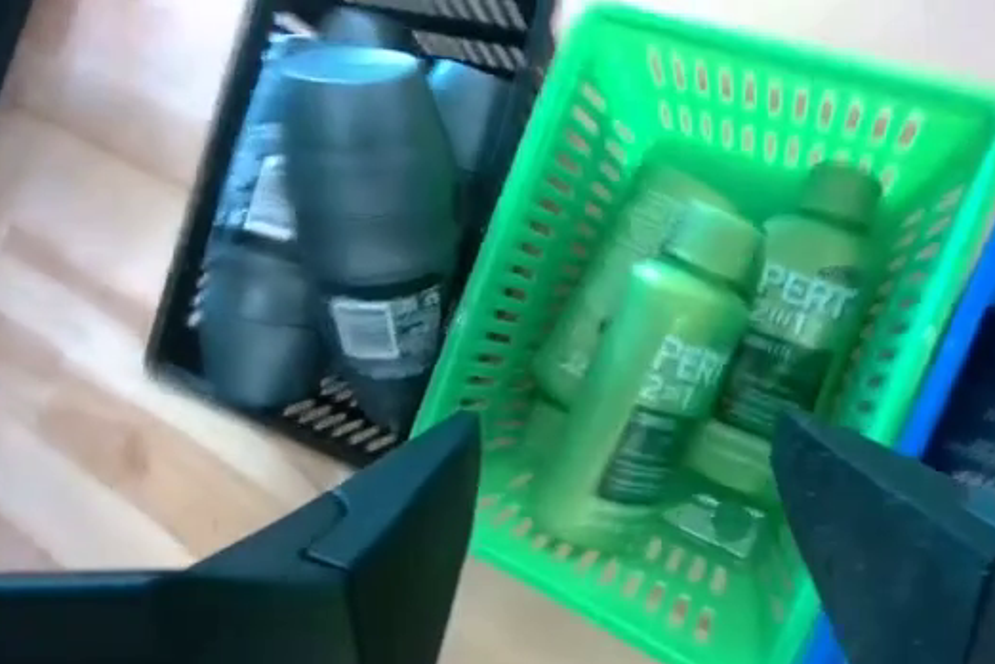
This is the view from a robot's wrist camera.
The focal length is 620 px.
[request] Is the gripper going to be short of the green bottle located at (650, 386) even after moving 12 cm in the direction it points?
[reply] no
